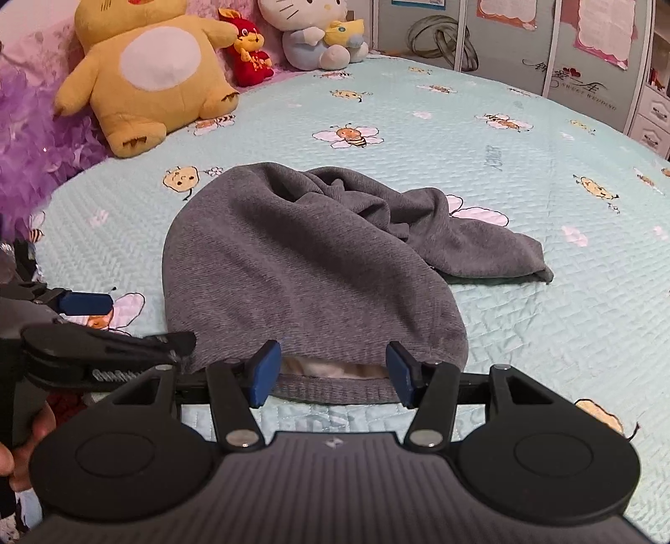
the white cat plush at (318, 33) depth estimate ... 0.990m
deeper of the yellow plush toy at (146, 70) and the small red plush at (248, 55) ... the small red plush
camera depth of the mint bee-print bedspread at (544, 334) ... 0.287m
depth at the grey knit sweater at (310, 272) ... 0.271m
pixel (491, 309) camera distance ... 0.316m
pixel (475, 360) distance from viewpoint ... 0.276m
